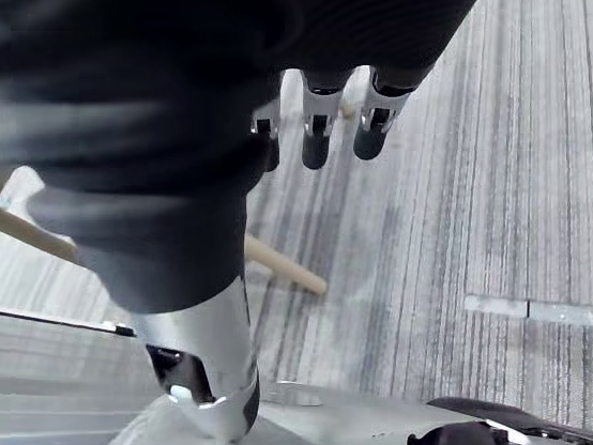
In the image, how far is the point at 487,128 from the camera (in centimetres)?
47.0

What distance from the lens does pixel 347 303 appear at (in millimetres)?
482

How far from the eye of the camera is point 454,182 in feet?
1.530

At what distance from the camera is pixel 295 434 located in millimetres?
101

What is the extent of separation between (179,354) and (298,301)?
48.5cm

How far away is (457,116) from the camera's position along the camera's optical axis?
50.4cm

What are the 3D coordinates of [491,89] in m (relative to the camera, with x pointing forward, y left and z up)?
(0.489, -0.279, 0.191)

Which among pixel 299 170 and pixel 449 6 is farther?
pixel 299 170

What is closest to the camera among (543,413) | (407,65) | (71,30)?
(71,30)

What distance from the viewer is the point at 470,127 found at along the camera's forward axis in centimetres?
48.5

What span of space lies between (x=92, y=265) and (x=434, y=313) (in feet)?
1.401

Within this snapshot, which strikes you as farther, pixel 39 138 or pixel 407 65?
pixel 407 65

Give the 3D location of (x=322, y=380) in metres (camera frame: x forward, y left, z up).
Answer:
(0.458, -0.037, -0.225)

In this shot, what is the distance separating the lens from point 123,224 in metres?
0.047

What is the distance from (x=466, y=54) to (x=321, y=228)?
0.358 metres

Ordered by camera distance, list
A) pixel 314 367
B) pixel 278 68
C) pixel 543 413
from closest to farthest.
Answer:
pixel 278 68 < pixel 543 413 < pixel 314 367

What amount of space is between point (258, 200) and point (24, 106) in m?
0.663

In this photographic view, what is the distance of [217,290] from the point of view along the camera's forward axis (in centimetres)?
5.9

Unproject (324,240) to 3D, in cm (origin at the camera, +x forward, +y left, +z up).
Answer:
(55.4, -4.8, -3.0)

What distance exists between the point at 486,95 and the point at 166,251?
1.841 feet

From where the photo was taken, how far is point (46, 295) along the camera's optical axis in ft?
3.898

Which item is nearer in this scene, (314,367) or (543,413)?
(543,413)

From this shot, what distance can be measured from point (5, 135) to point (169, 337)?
0.134ft
